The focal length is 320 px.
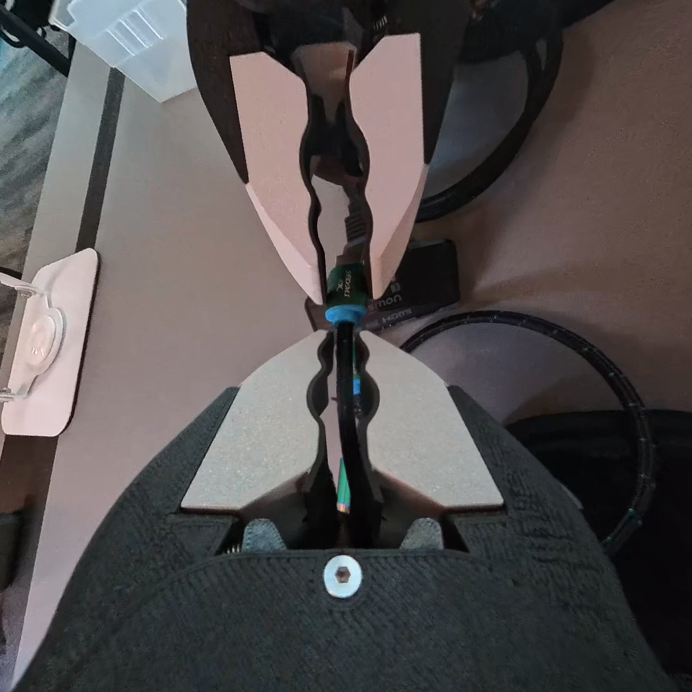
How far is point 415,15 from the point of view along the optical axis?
0.11 metres

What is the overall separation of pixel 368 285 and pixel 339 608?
0.382ft

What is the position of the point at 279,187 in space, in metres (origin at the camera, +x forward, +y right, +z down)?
(0.126, -0.026, -0.062)

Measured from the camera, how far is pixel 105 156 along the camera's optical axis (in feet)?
1.45

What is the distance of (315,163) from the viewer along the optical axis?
6.46 inches

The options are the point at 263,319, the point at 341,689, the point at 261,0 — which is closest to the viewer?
the point at 341,689

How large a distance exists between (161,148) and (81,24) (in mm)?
105

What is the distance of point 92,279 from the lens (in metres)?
0.38

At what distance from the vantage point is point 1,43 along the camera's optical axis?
3.67 m

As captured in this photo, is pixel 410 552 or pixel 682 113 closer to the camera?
pixel 410 552

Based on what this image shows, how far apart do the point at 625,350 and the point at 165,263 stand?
37.3cm

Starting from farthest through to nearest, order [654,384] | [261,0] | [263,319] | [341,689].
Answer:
[263,319] → [654,384] → [261,0] → [341,689]

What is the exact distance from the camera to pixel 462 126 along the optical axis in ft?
0.70

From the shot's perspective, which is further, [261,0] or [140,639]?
[261,0]

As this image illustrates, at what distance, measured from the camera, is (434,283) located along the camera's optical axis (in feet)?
0.59

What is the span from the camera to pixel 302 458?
0.237ft

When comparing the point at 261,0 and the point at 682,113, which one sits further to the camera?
the point at 682,113

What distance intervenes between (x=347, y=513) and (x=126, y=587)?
70 mm

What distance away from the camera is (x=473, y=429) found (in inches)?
3.14

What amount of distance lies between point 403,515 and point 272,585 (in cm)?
3.1

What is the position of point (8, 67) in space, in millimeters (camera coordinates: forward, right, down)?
(3443, -3542, -2909)

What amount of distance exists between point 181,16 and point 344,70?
288mm

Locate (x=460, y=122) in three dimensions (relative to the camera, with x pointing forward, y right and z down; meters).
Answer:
(0.215, 0.075, -0.147)
